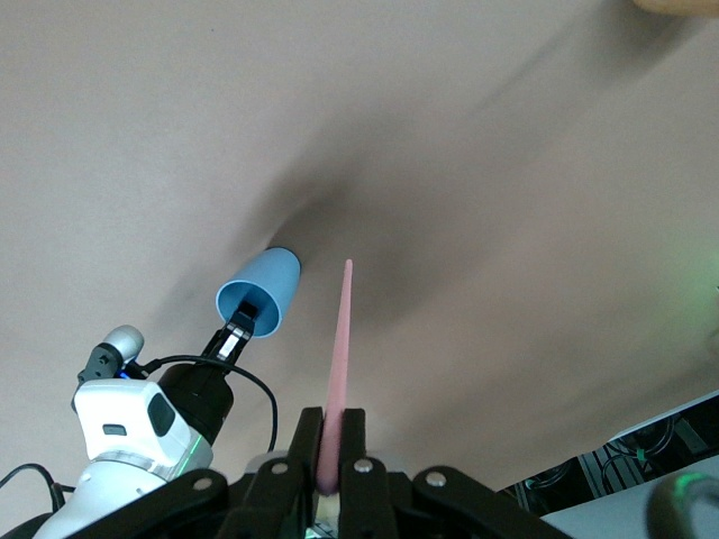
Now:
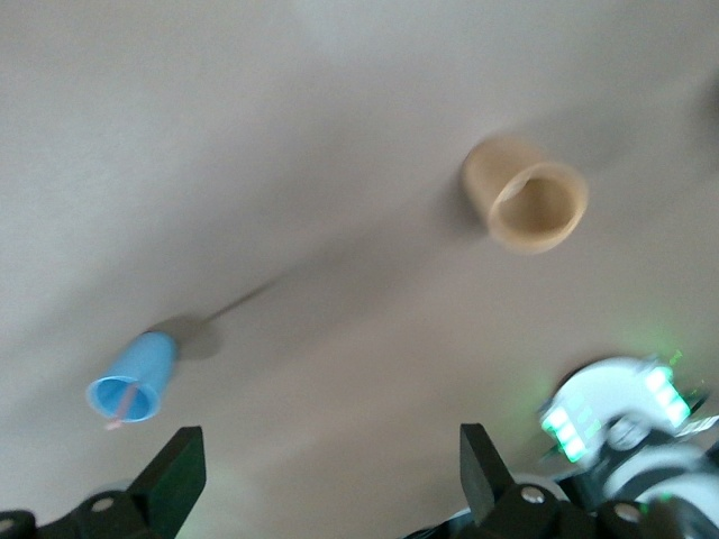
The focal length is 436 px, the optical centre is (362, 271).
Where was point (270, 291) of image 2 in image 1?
[395, 184]
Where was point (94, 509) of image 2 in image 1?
on the gripper
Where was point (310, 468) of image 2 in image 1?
[449, 397]
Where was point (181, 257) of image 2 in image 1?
[295, 158]
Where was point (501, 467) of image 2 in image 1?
on the gripper
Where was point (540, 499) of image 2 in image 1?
on the gripper
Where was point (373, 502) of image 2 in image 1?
[520, 430]
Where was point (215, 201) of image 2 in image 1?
[327, 79]
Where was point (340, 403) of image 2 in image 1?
[481, 315]
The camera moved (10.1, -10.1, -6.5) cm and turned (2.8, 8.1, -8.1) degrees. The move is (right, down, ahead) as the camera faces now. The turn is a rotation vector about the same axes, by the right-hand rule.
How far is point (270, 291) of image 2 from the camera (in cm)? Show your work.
In image 1: (395, 184)
Lens distortion: small
Corrected for the turn = (395, 184) rotated by (-2.8, -8.1, 8.1) degrees = (344, 207)
Parallax in y = 207 - 291 = -84 px
Pixels from centre = 207 - 271 = -64 px
Depth = (focal length * move down - pixels from centre * move ahead) / parallax = (436 * (-10.1) - (-64) * (-6.5)) / (-84) = (-4403.6 - 416) / (-84) = -4819.6 / (-84) = 57.4 cm
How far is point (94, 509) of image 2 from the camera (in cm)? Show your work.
In image 1: it moves with the camera, so can't triangulate
Depth ≈ 10.1 cm
